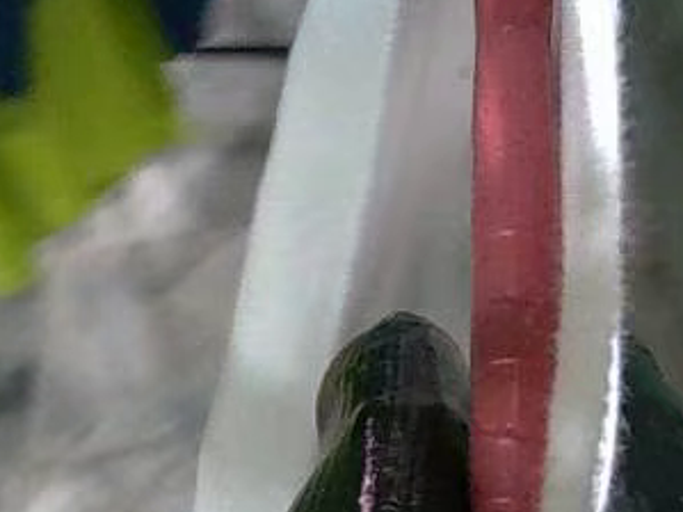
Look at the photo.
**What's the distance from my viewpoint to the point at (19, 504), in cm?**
83.5 centimetres

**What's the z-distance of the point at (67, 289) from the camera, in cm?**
97.5 centimetres

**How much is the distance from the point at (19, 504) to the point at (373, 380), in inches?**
33.1 inches

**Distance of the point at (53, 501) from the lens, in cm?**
83.6 centimetres

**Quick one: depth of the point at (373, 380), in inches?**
2.9 inches

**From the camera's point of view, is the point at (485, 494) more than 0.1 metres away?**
no

